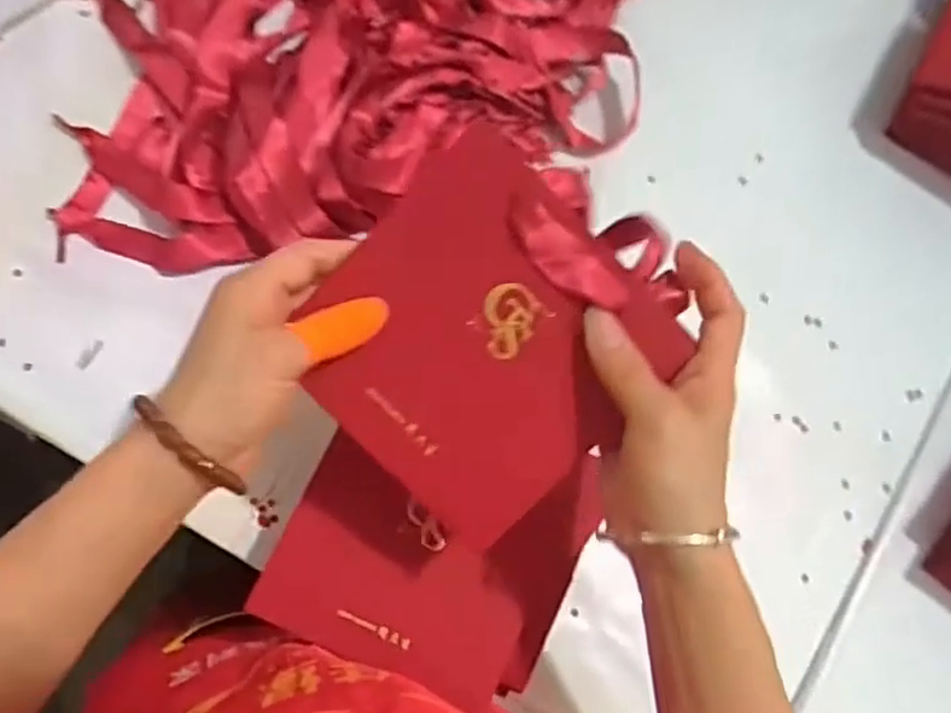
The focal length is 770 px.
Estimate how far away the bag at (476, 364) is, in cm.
35.0
